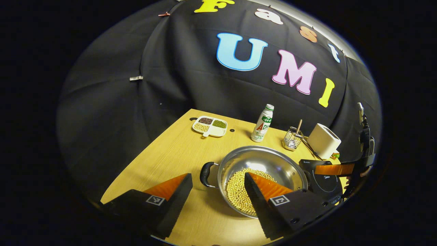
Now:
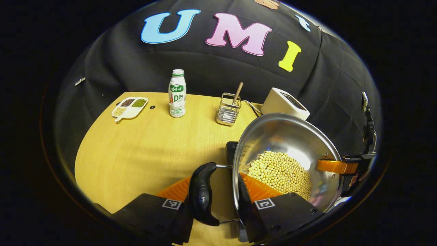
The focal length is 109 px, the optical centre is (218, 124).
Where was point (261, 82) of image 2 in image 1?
[306, 117]
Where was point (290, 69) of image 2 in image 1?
[326, 105]
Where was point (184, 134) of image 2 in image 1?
hidden
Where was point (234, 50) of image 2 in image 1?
[290, 88]
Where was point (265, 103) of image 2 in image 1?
[311, 135]
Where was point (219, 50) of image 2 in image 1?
[280, 87]
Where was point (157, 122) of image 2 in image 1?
[244, 144]
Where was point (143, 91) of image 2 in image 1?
[212, 112]
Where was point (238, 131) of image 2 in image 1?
[297, 154]
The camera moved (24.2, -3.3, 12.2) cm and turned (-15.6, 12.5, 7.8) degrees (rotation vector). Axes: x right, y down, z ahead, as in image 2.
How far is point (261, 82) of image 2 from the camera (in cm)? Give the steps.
Same point in image 1: (306, 117)
Lens distortion: too large to triangulate
Depth by eye ≈ 64.1 cm
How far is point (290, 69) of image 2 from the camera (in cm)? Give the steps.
Same point in image 1: (326, 105)
Lens distortion: too large to triangulate
Depth by eye ≈ 57.4 cm
